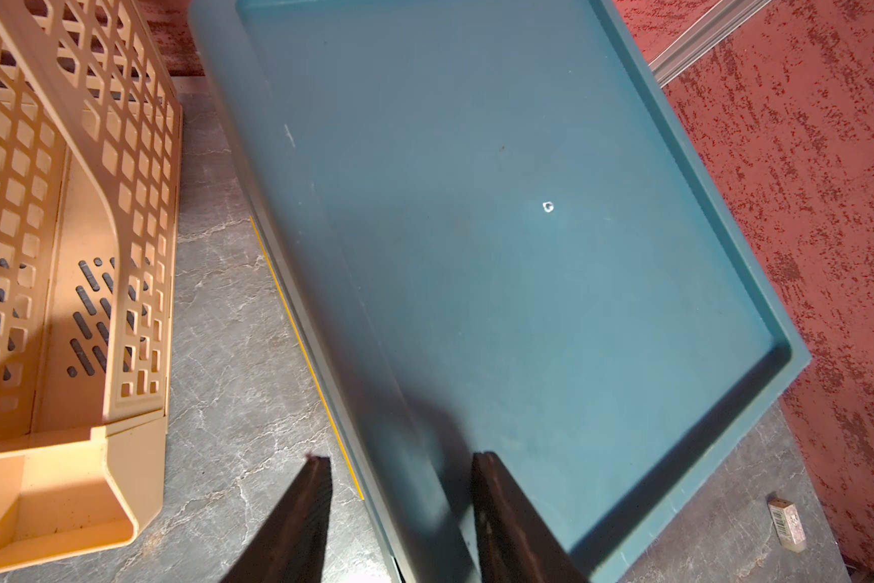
Along the gripper's pointing direction, the tan slotted file organizer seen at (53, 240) lies ahead of the fingertips by 185 millimetres.
With the gripper as reference, the tan slotted file organizer sits to the left.
